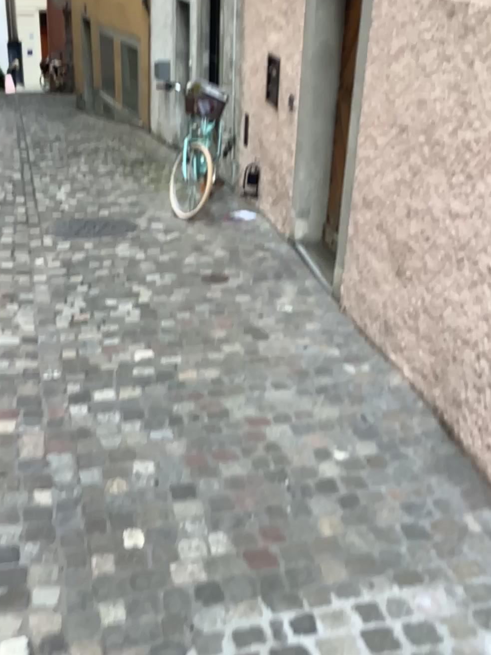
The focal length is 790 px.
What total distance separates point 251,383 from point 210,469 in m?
0.77

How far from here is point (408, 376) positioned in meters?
3.42

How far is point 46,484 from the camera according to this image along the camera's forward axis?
2.80 meters

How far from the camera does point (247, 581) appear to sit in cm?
236

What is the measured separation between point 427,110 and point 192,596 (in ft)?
6.80

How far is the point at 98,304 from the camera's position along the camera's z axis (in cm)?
457

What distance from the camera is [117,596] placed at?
2285 mm

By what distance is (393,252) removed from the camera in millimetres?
3572

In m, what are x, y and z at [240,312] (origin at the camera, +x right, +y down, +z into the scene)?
(-0.03, -0.09, 4.52)

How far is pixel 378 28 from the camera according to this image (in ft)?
12.1

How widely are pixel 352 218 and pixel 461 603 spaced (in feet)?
7.82

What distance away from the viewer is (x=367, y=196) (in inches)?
156

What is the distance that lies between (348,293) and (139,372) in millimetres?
1286

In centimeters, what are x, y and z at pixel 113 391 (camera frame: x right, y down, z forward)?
(-59, 28, 354)

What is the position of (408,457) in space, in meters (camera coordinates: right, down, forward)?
(0.62, 0.49, 3.00)

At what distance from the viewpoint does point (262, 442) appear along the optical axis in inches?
122
